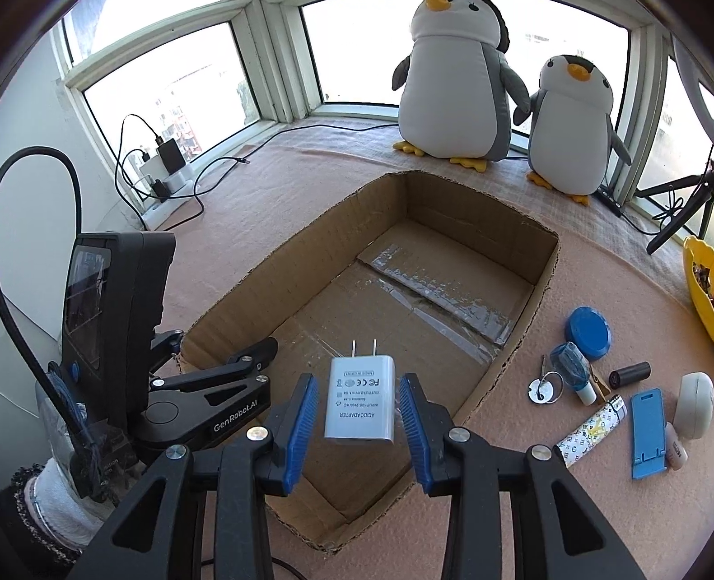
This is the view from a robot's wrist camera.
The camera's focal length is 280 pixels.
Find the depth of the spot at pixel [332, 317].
23.1 cm.
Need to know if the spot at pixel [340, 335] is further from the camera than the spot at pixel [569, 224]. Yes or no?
No.
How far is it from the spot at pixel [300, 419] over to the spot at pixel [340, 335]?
13.6 cm.
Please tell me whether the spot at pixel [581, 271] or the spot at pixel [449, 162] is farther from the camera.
The spot at pixel [449, 162].
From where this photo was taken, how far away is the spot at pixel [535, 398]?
16.4 cm.
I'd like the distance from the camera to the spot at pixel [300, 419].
8.4 cm.
